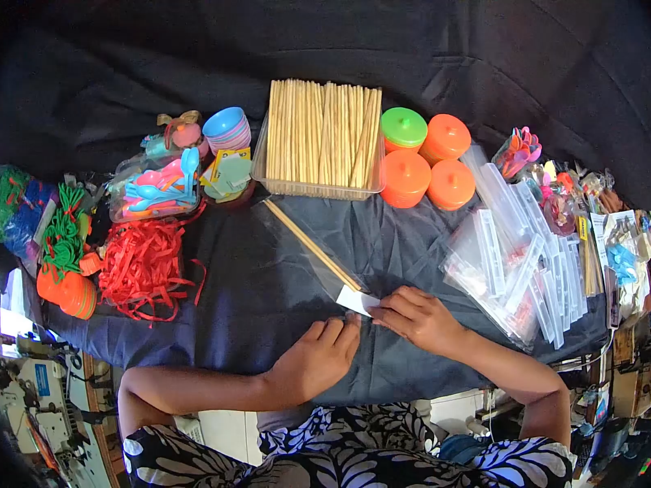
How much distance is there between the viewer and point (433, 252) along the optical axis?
1.213 ft

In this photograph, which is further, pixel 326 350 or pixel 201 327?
pixel 201 327

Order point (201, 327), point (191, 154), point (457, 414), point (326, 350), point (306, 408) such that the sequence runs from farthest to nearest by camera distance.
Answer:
1. point (457, 414)
2. point (306, 408)
3. point (191, 154)
4. point (201, 327)
5. point (326, 350)

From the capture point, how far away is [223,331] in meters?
0.320

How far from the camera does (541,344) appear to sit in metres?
0.298

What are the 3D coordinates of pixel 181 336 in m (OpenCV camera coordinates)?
(-0.217, 0.137, 0.313)

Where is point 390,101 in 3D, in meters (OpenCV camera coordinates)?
(0.112, -0.255, 0.384)

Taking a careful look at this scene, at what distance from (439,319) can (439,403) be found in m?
0.933

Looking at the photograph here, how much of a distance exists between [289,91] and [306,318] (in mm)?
357

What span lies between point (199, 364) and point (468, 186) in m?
0.497

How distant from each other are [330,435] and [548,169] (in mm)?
750

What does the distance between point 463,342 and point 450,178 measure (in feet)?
0.824

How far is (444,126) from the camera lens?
0.360 m

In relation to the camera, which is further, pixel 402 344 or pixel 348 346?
pixel 402 344

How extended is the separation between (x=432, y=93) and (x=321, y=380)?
47.1cm

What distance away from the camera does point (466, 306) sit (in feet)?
1.129

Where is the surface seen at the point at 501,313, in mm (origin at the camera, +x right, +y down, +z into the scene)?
(292, 116, 333)

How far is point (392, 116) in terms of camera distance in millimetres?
366

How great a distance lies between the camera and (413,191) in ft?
1.202

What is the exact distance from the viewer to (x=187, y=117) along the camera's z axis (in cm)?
33.5

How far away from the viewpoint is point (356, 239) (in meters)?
0.381

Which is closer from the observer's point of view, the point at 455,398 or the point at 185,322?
the point at 185,322

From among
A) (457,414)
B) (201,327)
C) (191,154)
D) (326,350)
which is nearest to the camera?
(326,350)
